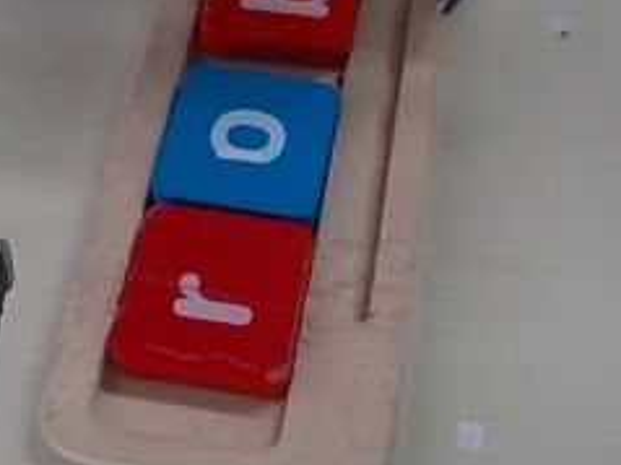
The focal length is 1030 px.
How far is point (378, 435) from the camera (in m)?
0.17
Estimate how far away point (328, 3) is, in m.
0.21
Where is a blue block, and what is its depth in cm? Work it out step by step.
Pixel: (250, 133)
Edge pixels: (167, 130), (329, 156)
Size in the image = √((329 - 167)² + (156 - 130)²) = 164 px
Real size ≈ 3.1 cm
Distance from the camera = focal length · real size / size in the image = 1030 · 3.1 / 164 = 19.5 cm
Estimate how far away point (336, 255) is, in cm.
18.4
